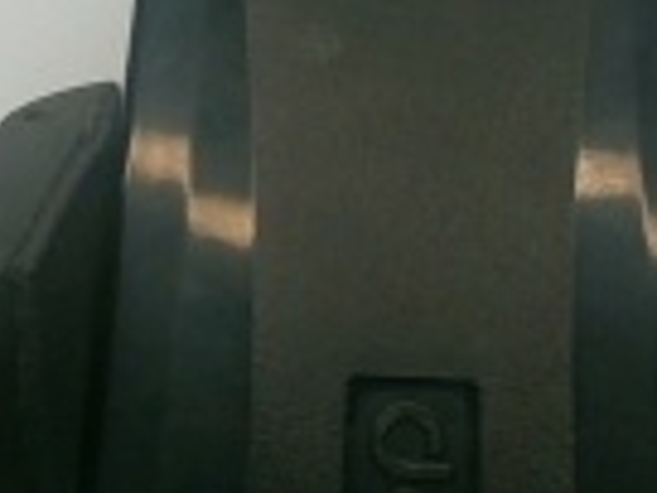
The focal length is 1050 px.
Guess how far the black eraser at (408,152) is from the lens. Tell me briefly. Somewhere near 8.4 cm.
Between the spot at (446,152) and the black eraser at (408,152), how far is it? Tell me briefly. 0.3 cm or so.
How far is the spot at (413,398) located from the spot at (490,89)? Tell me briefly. Roughly 2.6 cm.
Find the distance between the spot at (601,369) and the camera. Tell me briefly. 7.9 cm from the camera.
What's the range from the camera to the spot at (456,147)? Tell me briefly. The depth is 8.4 cm.
